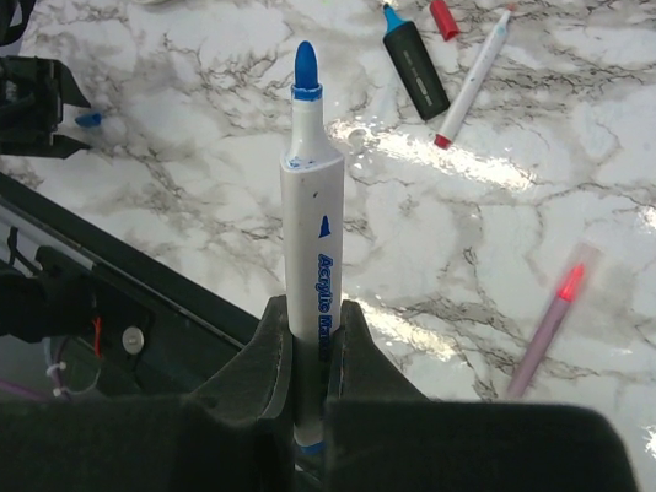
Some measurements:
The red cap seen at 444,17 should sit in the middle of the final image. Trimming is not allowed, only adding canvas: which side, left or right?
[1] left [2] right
2
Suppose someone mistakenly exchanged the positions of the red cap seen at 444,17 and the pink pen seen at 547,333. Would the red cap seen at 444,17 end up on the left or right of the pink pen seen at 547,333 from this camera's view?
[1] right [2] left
1
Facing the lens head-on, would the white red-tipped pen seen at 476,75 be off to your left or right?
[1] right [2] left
2
